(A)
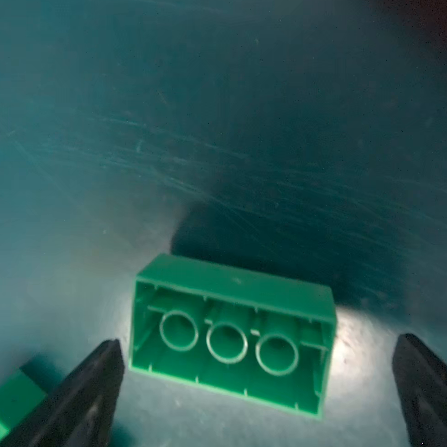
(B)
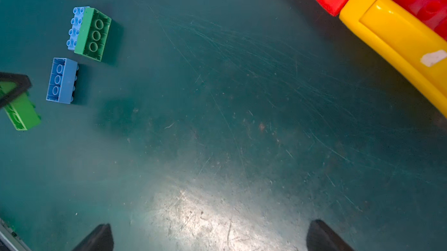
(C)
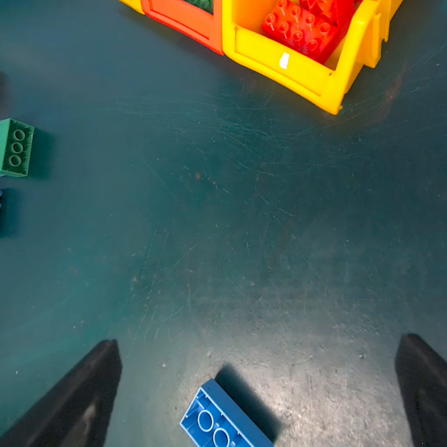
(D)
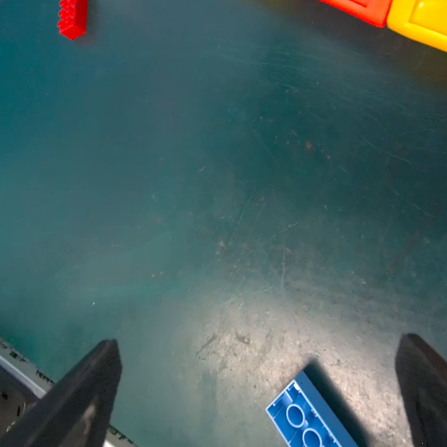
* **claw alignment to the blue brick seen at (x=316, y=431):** right: 49mm and down: 140mm
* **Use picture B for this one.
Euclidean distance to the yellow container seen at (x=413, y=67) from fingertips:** 176mm
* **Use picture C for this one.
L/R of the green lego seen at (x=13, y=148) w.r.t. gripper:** left
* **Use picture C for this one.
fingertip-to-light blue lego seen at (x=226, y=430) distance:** 175mm
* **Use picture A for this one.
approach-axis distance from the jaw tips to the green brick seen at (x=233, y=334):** 6mm
